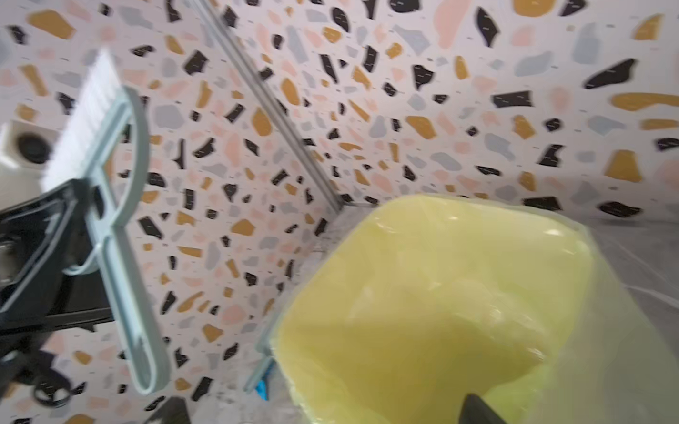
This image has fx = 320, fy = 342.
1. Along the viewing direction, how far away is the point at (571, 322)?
18 centimeters.
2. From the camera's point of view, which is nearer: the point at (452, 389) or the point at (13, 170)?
The point at (13, 170).
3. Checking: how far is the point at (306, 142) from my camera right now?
87 centimeters.
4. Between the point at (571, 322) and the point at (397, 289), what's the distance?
20 centimeters.
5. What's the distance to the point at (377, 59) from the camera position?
57 centimeters.
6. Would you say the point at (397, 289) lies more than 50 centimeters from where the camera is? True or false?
False.
